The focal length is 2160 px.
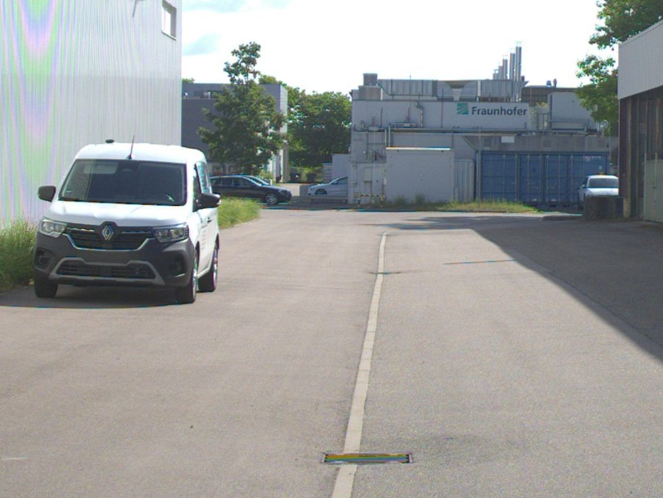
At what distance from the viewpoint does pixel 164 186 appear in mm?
26175

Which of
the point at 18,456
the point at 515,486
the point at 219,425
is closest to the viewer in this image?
the point at 515,486

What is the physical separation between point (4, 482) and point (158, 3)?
160 ft

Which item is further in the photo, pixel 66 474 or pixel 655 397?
pixel 655 397

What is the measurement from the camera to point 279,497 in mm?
10546

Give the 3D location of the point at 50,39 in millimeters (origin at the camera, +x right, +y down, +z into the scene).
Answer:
(-5413, -4008, 41675)

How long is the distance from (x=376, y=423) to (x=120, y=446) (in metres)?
2.22

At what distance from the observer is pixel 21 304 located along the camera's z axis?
76.3ft

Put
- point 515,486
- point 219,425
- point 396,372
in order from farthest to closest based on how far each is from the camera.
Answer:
point 396,372 → point 219,425 → point 515,486

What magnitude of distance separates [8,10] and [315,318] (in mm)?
16346

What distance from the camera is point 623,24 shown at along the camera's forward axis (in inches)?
3099

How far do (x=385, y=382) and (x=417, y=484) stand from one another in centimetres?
541

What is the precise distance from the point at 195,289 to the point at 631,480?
45.0 feet

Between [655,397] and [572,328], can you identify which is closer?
[655,397]

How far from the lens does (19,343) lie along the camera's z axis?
18.5 meters

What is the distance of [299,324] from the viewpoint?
2174 cm

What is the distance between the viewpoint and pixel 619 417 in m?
13.6

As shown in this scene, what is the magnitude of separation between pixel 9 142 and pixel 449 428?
2506 cm

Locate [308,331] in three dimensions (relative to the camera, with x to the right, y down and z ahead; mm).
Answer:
(-220, 799, 21045)

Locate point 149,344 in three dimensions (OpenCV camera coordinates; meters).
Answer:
(-1.59, 0.83, 19.00)

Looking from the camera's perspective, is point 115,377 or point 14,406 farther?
point 115,377

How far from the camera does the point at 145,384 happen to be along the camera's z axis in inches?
614

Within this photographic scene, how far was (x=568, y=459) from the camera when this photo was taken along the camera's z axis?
1180 cm
